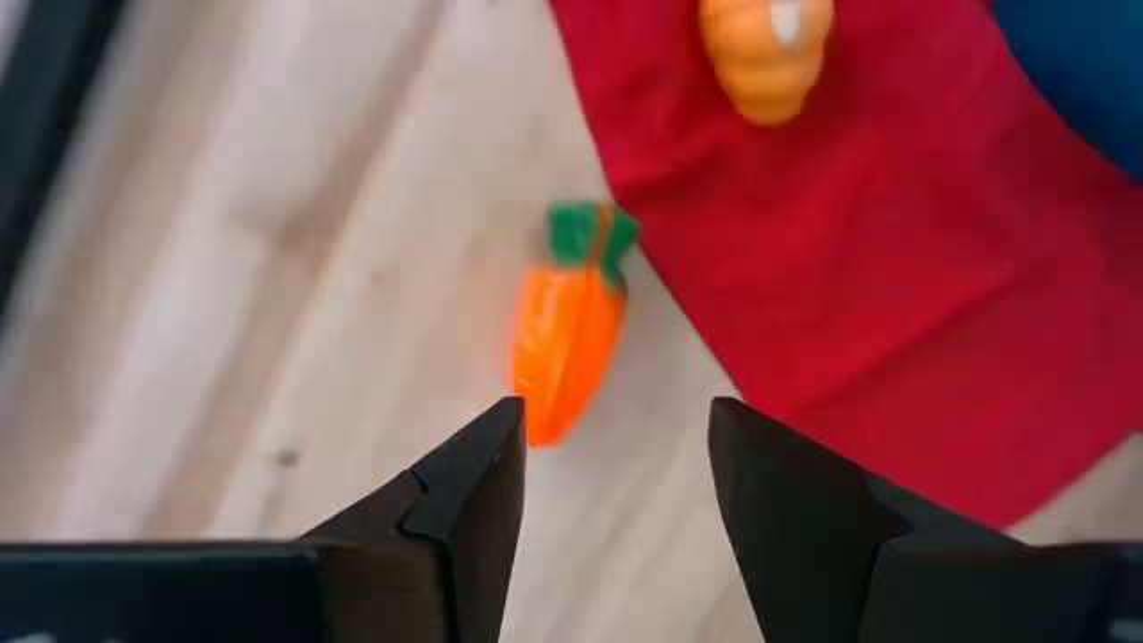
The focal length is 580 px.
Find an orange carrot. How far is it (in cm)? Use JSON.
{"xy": [568, 340], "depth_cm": 19.8}
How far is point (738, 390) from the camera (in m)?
0.24
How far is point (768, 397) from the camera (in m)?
0.24
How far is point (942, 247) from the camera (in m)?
0.23
